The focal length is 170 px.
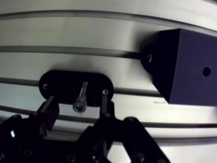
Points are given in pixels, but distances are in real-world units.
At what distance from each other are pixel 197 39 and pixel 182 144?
179mm

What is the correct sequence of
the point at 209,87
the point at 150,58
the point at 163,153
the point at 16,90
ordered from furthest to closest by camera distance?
1. the point at 16,90
2. the point at 150,58
3. the point at 209,87
4. the point at 163,153

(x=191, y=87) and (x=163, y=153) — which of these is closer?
(x=163, y=153)

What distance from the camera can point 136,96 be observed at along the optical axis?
22.8 centimetres

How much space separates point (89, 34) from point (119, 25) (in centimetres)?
4.0

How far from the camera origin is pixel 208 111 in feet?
0.766

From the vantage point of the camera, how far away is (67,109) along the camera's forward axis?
235mm

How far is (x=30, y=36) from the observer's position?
20.8 centimetres

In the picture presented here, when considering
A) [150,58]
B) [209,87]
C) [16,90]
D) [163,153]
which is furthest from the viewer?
[16,90]

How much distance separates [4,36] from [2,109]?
0.125 m

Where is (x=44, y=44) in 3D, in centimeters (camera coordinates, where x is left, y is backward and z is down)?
(8.7, -21.1, -5.1)

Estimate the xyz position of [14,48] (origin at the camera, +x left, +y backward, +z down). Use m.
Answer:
(0.141, -0.218, -0.050)

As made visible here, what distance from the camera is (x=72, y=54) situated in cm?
21.5

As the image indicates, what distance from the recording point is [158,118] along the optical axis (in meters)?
0.237

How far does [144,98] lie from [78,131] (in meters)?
0.112

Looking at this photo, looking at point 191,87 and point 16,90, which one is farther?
point 16,90

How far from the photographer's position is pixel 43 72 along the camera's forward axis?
222 millimetres

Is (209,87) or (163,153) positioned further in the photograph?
(209,87)

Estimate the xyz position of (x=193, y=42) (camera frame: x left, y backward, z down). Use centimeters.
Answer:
(-8.0, -13.9, -3.7)

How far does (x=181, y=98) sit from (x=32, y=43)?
20.0cm

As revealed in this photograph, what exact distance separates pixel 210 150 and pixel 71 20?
1.030 ft

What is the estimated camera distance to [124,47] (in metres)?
0.212

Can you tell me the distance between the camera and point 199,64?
5.70 inches
